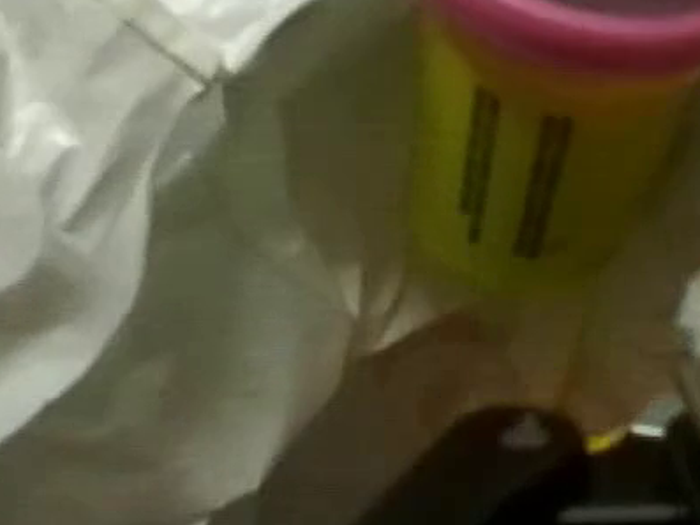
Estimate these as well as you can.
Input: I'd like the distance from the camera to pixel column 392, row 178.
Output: 212 mm
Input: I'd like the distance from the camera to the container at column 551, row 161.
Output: 180 mm
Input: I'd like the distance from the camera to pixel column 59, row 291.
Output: 181 mm
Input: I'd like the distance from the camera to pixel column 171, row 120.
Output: 180 mm
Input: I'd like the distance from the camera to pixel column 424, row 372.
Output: 234 mm
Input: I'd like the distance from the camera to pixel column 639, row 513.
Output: 116 mm
